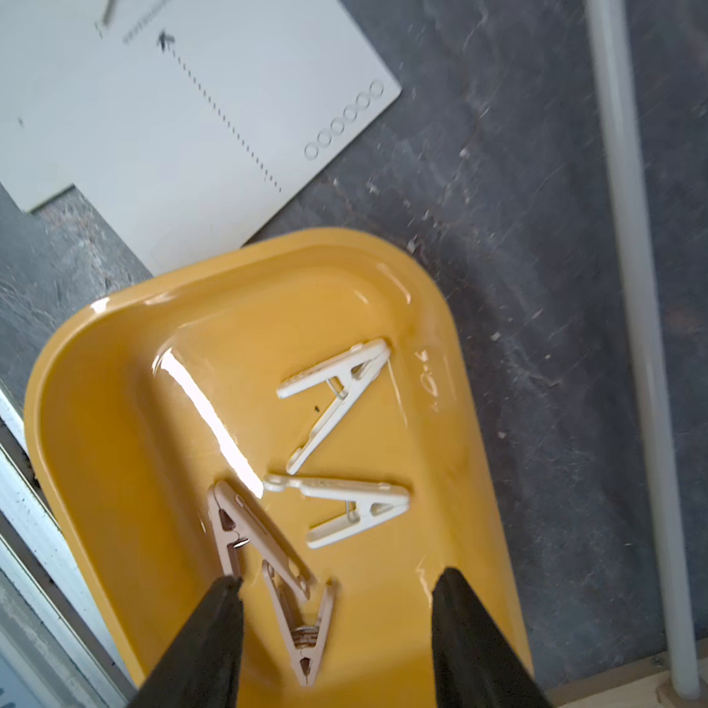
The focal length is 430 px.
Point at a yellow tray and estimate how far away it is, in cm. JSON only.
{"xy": [157, 413], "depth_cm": 22.0}
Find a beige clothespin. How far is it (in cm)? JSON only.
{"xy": [304, 639], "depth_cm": 24.9}
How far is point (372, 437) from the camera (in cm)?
23.3
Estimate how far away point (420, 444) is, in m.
0.231
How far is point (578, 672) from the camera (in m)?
0.281
